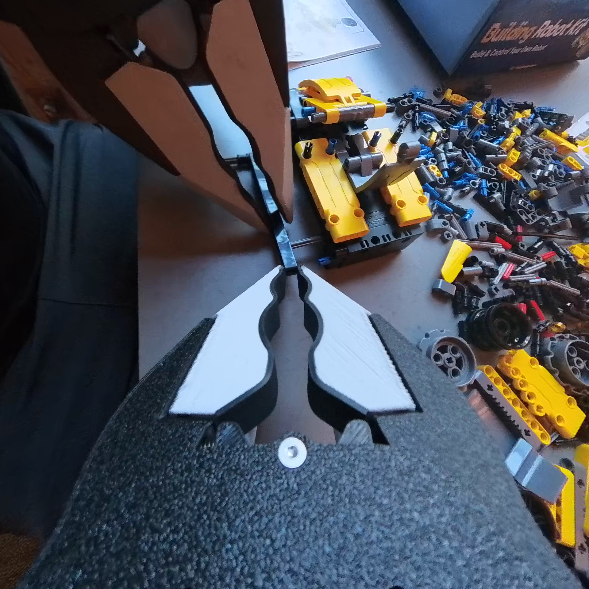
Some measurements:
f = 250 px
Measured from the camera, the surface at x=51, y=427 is 19.7 cm away.
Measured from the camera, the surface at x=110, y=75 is 9.8 cm away.
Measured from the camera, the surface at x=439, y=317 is 17.4 cm away.
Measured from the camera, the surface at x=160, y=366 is 7.5 cm away.
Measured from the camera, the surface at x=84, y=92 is 9.8 cm away.
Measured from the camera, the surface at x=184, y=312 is 15.0 cm away.
